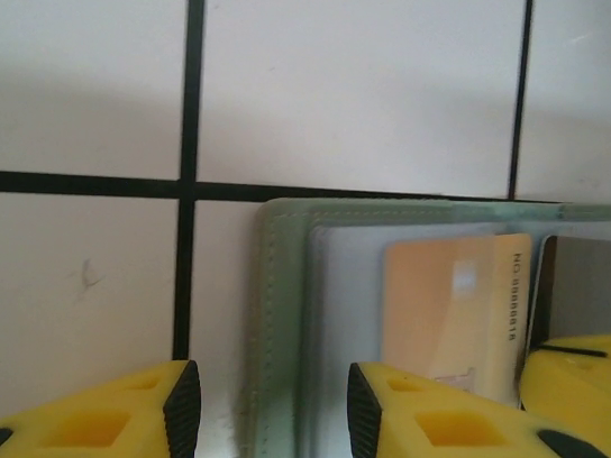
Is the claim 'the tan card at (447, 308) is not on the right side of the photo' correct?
no
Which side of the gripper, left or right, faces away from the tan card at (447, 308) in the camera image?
left
